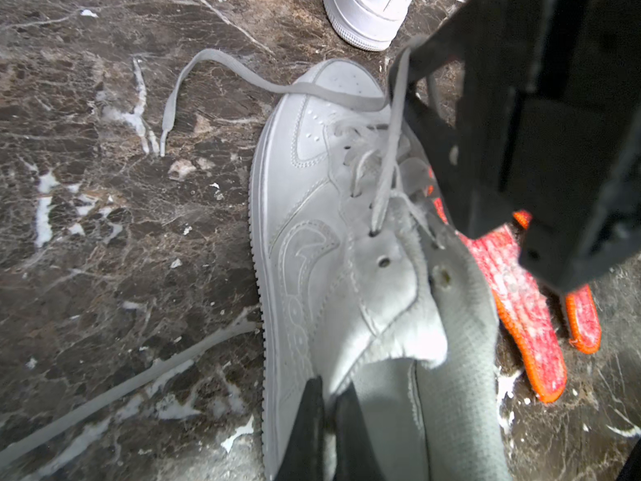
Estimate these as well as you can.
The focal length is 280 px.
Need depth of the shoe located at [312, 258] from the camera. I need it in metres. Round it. 0.12 m
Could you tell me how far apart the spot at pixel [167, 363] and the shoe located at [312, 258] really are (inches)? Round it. 4 in
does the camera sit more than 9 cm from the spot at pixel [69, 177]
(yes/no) yes
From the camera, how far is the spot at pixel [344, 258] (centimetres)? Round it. 9 cm
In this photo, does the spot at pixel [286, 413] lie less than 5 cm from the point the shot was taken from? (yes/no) no
